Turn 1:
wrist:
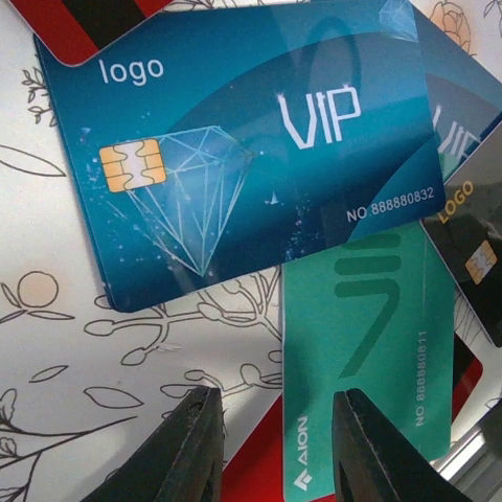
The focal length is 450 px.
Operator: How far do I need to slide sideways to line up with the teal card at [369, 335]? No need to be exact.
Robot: right by 2 cm
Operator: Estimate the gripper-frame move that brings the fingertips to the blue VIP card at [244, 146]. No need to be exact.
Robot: left by 1 cm; up by 5 cm; forward by 2 cm
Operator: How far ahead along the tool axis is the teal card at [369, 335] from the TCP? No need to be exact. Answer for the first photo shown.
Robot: 2 cm
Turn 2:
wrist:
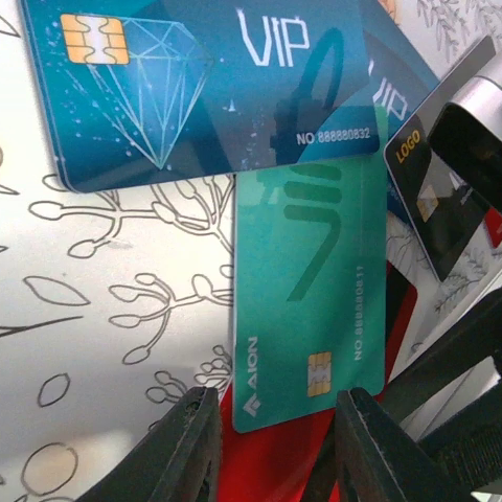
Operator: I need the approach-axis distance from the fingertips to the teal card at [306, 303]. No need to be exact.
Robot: 3 cm
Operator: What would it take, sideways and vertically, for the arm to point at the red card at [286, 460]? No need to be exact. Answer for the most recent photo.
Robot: right by 0 cm; down by 2 cm
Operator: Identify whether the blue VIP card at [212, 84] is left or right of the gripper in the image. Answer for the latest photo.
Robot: left
